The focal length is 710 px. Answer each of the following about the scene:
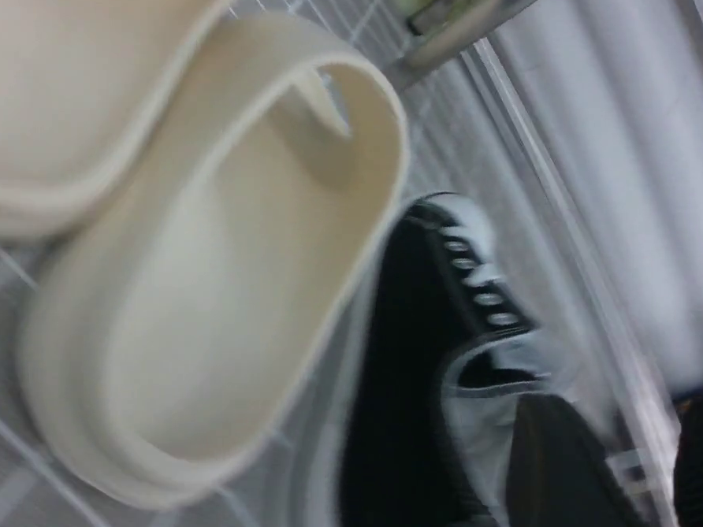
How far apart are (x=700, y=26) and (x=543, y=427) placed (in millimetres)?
681

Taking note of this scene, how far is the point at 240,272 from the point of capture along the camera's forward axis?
0.274 meters

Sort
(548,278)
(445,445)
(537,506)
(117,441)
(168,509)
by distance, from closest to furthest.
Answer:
1. (537,506)
2. (117,441)
3. (168,509)
4. (445,445)
5. (548,278)

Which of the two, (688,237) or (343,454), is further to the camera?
(688,237)

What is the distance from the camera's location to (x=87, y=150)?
21.7 centimetres

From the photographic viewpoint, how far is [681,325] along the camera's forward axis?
79.2 cm

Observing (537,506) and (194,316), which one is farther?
(194,316)

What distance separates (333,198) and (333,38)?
6.9cm

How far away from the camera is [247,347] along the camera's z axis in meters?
0.256

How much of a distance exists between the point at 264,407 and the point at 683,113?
0.618 metres

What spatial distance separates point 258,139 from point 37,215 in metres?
0.145

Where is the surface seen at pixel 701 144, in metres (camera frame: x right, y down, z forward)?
(0.348, -0.118, 0.713)

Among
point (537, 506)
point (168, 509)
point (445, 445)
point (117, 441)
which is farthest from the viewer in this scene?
point (445, 445)

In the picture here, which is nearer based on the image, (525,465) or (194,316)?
(525,465)

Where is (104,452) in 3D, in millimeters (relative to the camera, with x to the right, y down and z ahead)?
(-65, 50, 187)

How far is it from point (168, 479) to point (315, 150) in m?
0.194

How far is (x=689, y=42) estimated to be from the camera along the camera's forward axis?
0.672 metres

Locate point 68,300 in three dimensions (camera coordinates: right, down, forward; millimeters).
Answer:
(-78, 10, 197)

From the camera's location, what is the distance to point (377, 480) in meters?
0.273

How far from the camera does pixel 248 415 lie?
23.3 centimetres

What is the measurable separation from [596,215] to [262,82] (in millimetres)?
590

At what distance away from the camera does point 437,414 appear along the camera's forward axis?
0.917 ft

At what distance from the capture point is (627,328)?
29.67 inches
